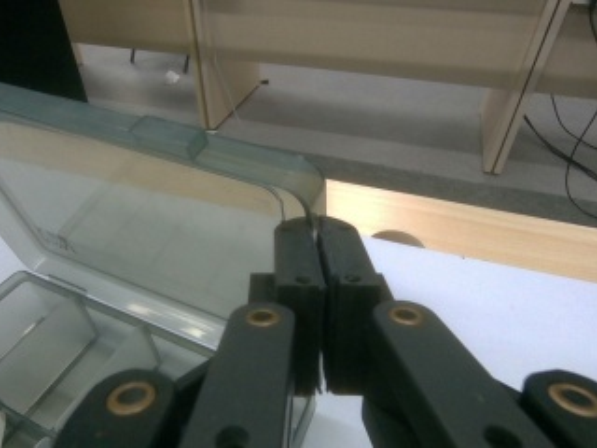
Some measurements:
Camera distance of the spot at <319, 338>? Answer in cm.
7.9 centimetres.
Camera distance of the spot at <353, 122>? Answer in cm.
195.5 centimetres.
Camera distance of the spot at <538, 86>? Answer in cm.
138.4 centimetres.
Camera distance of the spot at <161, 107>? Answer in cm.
204.4 centimetres.
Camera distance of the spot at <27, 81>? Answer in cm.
113.1 centimetres.
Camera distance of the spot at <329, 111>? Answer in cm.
204.3 centimetres.
